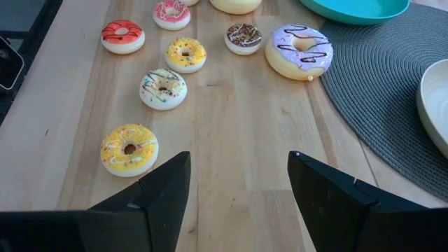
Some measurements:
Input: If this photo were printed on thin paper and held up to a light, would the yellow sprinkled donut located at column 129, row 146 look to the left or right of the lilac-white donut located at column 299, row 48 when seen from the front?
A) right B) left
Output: B) left
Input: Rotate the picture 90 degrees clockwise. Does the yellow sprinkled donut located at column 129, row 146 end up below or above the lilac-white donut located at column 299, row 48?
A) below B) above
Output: B) above
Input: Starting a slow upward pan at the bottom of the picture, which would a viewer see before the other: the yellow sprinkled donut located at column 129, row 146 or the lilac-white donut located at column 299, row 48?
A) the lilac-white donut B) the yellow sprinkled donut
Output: B) the yellow sprinkled donut
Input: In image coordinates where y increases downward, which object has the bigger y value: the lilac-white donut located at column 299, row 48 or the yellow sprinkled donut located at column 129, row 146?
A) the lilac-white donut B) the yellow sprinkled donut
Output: B) the yellow sprinkled donut
